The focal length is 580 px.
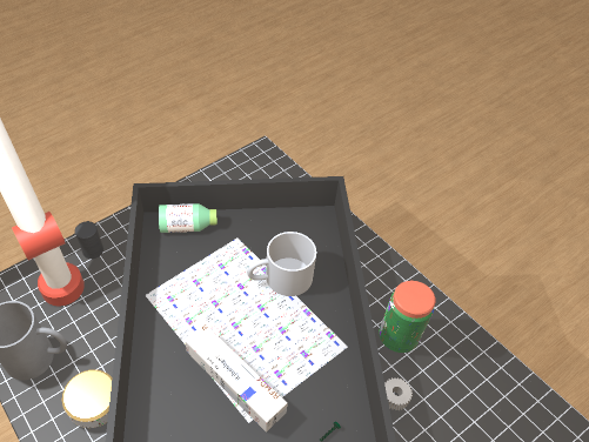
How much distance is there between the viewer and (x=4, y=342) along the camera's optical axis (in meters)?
0.896

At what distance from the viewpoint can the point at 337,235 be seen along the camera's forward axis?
1.119 meters

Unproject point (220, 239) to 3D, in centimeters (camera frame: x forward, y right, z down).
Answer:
(109.6, -14.2, 3.5)

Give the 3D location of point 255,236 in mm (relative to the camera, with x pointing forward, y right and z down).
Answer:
(1105, -75, 31)

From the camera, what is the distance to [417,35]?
2.708 metres

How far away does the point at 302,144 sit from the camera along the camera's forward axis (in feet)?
7.269

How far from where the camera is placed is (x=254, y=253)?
42.50 inches

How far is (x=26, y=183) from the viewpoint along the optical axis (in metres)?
0.830

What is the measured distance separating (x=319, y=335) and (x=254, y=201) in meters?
0.305

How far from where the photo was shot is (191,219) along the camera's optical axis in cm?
106.6

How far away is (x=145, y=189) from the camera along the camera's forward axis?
1080mm

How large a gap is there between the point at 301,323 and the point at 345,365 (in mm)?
101

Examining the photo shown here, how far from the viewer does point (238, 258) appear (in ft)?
3.510

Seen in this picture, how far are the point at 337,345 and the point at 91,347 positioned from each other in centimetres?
41.5

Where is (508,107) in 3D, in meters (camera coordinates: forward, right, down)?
(2.407, 0.828, -0.440)
